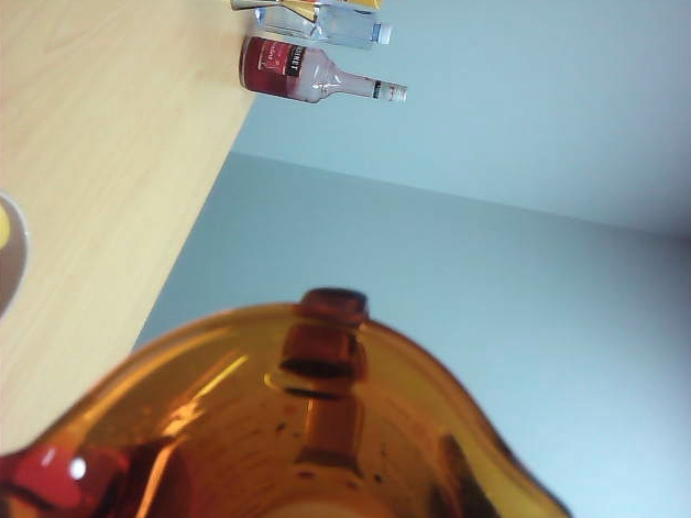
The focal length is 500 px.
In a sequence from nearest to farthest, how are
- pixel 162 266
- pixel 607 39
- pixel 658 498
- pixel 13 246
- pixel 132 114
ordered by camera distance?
pixel 13 246
pixel 132 114
pixel 162 266
pixel 658 498
pixel 607 39

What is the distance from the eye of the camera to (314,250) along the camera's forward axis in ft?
6.832

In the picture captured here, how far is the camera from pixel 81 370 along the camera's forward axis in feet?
1.756

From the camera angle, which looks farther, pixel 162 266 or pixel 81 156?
pixel 162 266

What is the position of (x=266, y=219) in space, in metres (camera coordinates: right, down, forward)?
(-0.341, -0.172, 2.170)

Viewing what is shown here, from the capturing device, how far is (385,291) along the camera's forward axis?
77.90 inches

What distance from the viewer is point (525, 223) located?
87.99 inches

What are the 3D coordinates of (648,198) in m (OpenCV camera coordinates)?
(1.276, -0.255, 2.099)

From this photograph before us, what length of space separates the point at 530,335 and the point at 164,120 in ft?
5.371

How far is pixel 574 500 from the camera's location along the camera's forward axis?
5.108 ft

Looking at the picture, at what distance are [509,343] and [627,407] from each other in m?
0.433

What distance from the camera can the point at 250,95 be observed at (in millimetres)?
931

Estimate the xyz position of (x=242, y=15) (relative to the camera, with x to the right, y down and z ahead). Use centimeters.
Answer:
(-16.5, -39.1, 80.7)

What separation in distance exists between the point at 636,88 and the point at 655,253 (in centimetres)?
75.7

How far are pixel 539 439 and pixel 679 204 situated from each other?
1.201 meters

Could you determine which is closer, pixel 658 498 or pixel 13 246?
pixel 13 246

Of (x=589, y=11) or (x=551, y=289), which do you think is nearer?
(x=589, y=11)

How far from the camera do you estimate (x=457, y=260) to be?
2.092m

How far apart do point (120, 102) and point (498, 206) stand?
6.617 ft

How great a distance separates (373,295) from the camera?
1965mm

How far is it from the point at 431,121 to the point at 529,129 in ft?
1.266

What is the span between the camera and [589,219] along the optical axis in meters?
2.248

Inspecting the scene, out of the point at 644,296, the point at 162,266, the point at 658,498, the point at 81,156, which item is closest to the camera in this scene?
the point at 81,156
